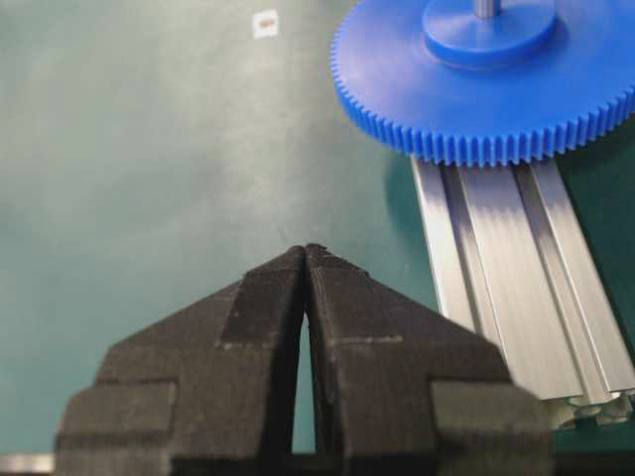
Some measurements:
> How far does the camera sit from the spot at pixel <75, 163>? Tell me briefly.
Roughly 40.6cm from the viewpoint.
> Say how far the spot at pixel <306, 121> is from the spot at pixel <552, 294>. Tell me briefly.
Approximately 18.6cm.
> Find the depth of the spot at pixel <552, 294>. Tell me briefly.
Roughly 25.2cm.
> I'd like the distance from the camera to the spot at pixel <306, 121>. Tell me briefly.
Estimated at 38.0cm.
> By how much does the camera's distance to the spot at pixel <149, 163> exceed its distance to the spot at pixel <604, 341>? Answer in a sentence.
It's 15.9cm farther away.
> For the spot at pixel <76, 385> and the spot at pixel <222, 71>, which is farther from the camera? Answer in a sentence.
That's the spot at pixel <222, 71>.
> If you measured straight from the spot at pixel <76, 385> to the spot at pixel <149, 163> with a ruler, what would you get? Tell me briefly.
approx 14.6cm
